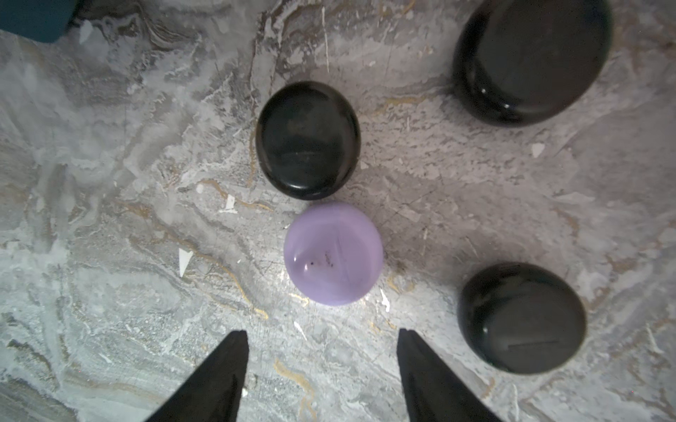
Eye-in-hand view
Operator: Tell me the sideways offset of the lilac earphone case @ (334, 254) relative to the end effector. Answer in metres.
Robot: Right: 0.004m
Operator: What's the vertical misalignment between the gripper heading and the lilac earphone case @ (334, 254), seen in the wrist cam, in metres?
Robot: Up: 0.021m
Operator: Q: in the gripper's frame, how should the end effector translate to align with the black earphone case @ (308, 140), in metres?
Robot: Left: 0.008m; up: 0.067m
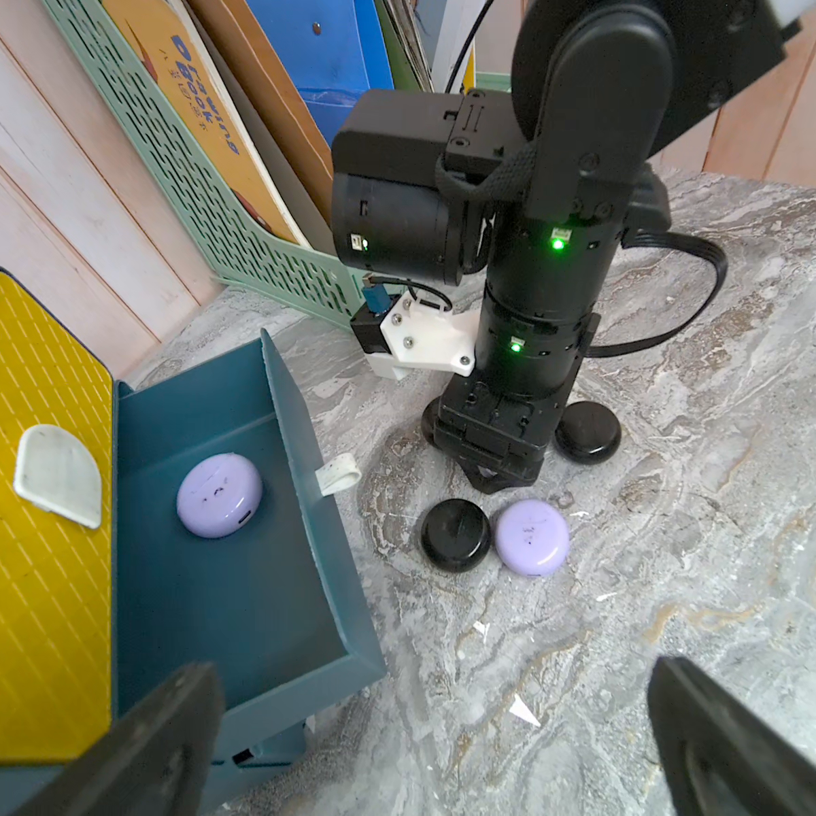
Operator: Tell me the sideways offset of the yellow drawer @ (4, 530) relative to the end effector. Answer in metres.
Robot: Left: 0.140m
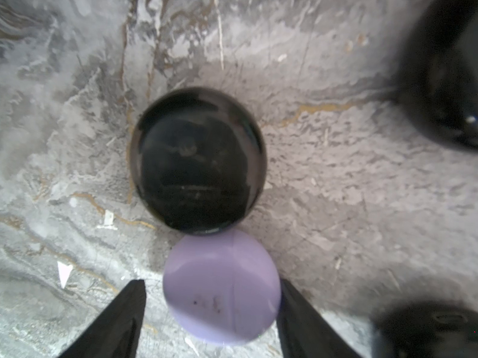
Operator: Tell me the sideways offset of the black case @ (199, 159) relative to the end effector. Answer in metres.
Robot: Left: 0.004m
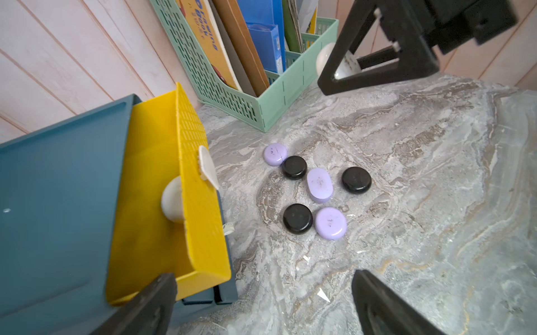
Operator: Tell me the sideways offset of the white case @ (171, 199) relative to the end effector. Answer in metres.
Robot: Left: 0.086m
